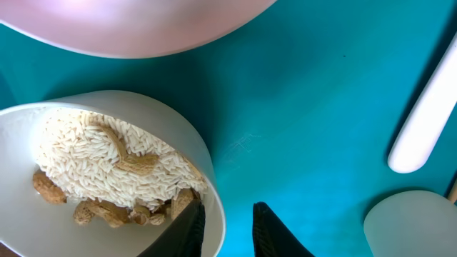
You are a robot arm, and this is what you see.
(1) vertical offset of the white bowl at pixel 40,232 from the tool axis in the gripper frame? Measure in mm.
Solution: Move the gripper 37 mm down.
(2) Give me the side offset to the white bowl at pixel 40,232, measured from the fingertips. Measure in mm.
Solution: About 106 mm to the left, I think.
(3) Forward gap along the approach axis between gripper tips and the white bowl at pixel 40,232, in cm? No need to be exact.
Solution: Something like 2 cm.
